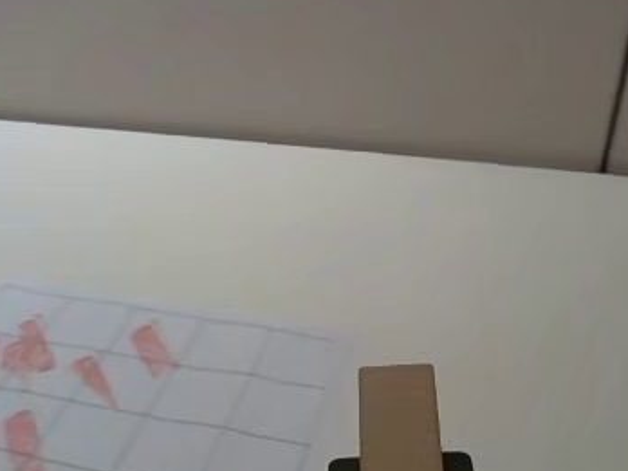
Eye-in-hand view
Q: How far would I have to move to get from the surface at (x=430, y=358) to the stamp at (x=401, y=466) in a straight line?
A: Estimated: 18.5 cm.
Q: Need depth of the surface at (x=414, y=289) from the camera.
A: Its depth is about 36.6 cm.
Q: Camera distance of the stamp at (x=401, y=466)?
A: The camera is 14.9 cm from the stamp at (x=401, y=466).
Q: between the surface at (x=92, y=443) and the surface at (x=116, y=264) which is further from camera
A: The surface at (x=116, y=264) is further away.
Q: Guess how far the surface at (x=542, y=302) is from the lens.
A: Estimated at 35.0 cm.
Q: Say the depth of the surface at (x=430, y=358).
A: Estimated at 33.1 cm.
